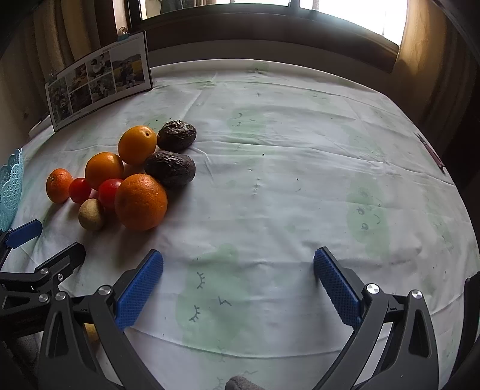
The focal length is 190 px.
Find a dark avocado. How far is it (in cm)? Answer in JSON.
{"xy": [174, 169], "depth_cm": 12.1}
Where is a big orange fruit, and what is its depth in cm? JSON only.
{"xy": [140, 198], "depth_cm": 10.4}
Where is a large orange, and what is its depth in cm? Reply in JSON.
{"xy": [137, 142], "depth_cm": 14.3}
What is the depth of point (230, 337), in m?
0.083
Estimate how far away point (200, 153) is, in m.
0.172
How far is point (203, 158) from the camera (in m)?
0.167
